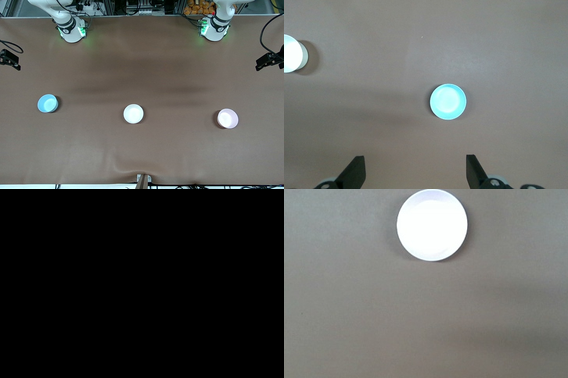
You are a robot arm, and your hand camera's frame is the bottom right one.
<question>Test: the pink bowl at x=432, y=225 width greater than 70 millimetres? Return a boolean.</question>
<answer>True</answer>
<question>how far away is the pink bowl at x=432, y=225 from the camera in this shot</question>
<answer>55.5 centimetres from the camera.</answer>
